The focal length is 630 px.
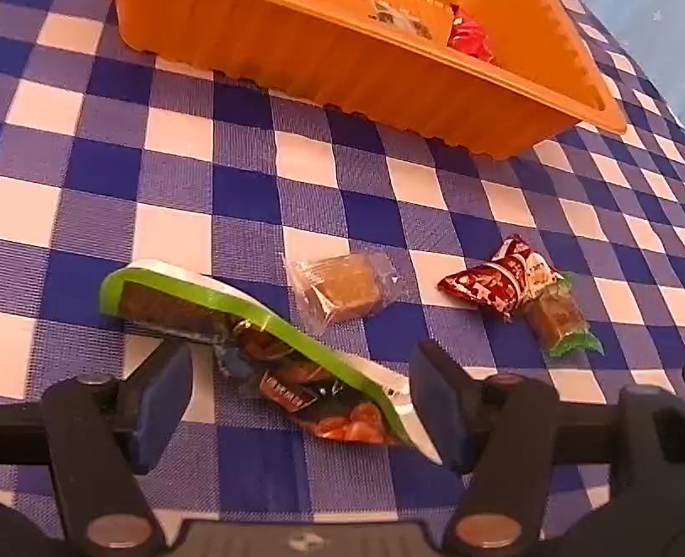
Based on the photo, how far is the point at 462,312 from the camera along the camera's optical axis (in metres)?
0.256

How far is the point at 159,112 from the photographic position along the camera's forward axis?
9.81 inches

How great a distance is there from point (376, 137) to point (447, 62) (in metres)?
0.063

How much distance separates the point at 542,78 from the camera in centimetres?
34.2

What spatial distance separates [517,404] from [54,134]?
0.200 m

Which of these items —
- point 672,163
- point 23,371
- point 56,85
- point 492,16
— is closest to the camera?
point 23,371

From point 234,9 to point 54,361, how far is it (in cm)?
15.7

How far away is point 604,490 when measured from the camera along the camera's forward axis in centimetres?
22.8

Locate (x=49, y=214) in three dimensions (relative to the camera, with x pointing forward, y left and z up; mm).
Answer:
(199, 100, 20)

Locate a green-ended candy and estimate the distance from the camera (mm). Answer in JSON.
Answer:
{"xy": [562, 323], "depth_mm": 257}

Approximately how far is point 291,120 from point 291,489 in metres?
0.170

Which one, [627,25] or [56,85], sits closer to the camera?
[56,85]

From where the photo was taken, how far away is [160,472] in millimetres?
167

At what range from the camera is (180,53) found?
0.876 ft

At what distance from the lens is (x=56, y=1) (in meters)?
0.263

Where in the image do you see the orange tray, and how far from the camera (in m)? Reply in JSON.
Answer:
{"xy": [322, 61], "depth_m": 0.268}

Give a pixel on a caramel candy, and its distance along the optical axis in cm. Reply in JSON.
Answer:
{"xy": [343, 285], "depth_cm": 22.4}

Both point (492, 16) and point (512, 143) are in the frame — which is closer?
point (512, 143)

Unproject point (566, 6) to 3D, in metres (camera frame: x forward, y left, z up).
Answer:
(0.581, -0.238, 0.275)

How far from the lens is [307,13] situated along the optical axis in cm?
23.8

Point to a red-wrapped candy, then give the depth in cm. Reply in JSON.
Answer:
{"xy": [495, 285], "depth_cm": 25.2}

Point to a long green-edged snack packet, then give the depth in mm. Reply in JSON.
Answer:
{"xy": [254, 340], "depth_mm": 172}
